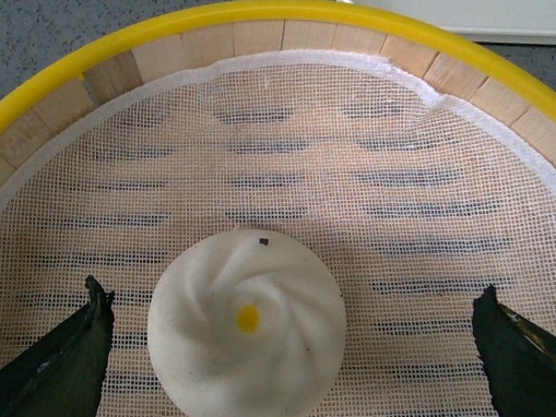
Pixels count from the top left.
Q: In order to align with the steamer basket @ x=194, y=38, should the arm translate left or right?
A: left
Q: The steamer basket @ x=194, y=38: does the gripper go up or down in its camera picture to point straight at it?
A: up
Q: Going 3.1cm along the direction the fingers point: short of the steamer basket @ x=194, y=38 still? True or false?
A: true
